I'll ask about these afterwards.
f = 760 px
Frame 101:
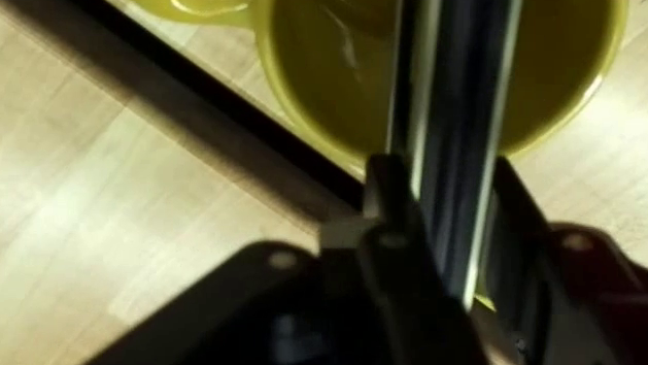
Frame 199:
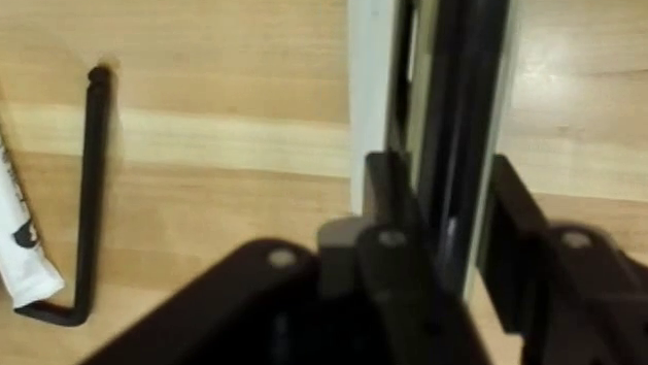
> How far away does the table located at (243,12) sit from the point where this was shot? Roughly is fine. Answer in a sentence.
Along the camera's viewing axis, the table located at (243,12) is 275 mm out.
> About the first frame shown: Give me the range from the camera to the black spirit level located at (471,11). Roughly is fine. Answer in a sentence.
The black spirit level located at (471,11) is at a depth of 131 mm.
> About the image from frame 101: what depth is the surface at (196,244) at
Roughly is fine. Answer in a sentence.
The distance between the lens and the surface at (196,244) is 359 mm.
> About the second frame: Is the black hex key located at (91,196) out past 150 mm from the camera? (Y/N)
Y
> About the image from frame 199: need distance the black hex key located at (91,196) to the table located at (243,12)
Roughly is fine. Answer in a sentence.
In the real scene, the black hex key located at (91,196) and the table located at (243,12) are separated by 116 mm, point to point.
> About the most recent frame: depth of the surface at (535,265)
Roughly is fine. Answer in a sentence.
The camera depth at the surface at (535,265) is 133 mm.
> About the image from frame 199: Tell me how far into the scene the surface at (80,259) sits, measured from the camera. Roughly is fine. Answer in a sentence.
The distance between the lens and the surface at (80,259) is 359 mm.
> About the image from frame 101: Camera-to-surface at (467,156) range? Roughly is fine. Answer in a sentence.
The range from the camera to the surface at (467,156) is 149 mm.
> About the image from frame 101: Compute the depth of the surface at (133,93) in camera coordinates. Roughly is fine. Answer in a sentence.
From the lens, the surface at (133,93) is about 322 mm away.
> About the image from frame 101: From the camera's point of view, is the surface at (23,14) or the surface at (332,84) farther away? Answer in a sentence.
Of the two, the surface at (332,84) and the surface at (23,14), the farther is the surface at (23,14).
